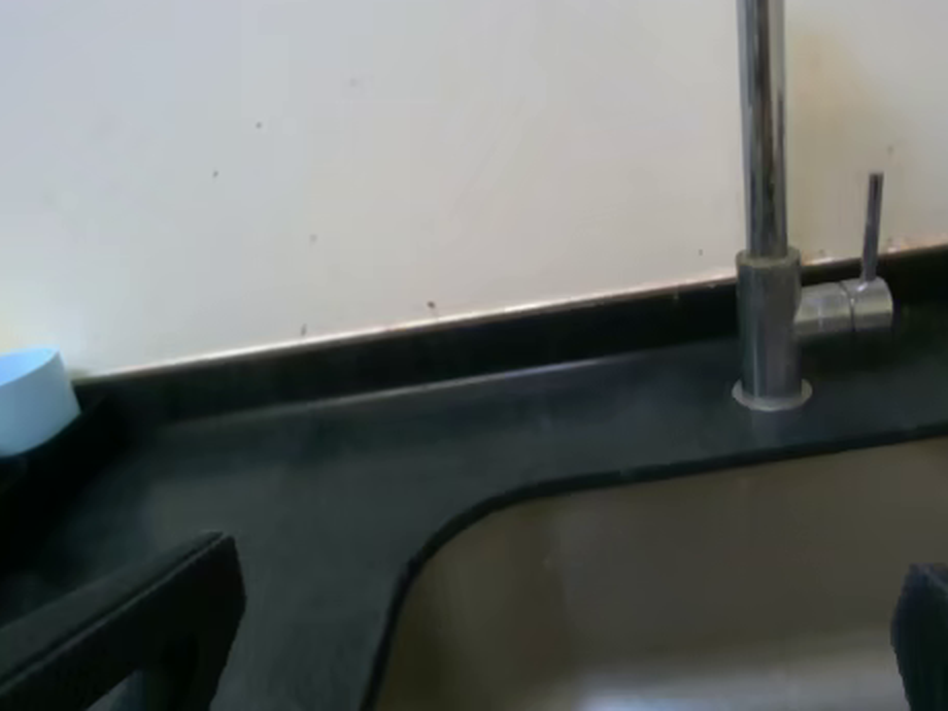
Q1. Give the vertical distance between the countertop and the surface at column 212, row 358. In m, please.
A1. It's 0.047 metres up.

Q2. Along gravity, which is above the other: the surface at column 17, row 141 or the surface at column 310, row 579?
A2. The surface at column 17, row 141 is higher.

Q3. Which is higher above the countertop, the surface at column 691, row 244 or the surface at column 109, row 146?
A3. It's the surface at column 109, row 146.

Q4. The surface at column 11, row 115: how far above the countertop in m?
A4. Its height is 0.237 metres.

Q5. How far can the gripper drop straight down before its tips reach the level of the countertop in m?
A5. The drop is 0.171 metres.

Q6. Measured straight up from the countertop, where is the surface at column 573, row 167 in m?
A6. It's 0.141 metres up.

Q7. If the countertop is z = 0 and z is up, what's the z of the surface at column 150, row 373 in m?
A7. It's 0.046 metres up.

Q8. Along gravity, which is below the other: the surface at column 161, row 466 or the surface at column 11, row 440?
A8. The surface at column 161, row 466 is lower.

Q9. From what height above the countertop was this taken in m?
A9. The camera is at 0.245 metres.

